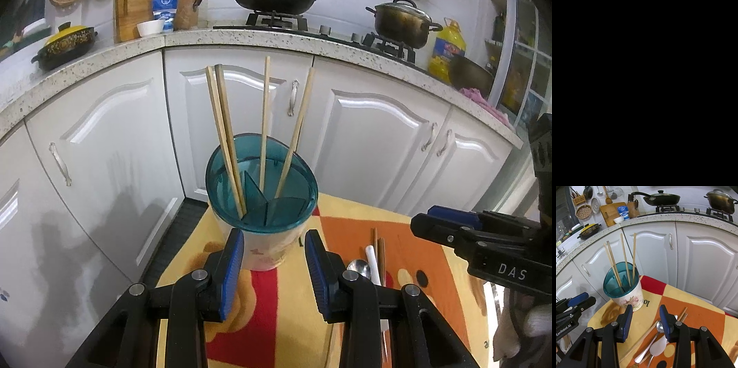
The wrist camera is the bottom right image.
The estimated depth of the speckled counter at pixel (686,218) from the camera is 0.321 m.
Straight-line distance, the white floral utensil holder at pixel (630,298) to the point at (617,330): 0.168 m.
Weighing the white spoon at pixel (658,345) against the cloth-covered table at pixel (700,312) for camera distance, the nearer is the white spoon.
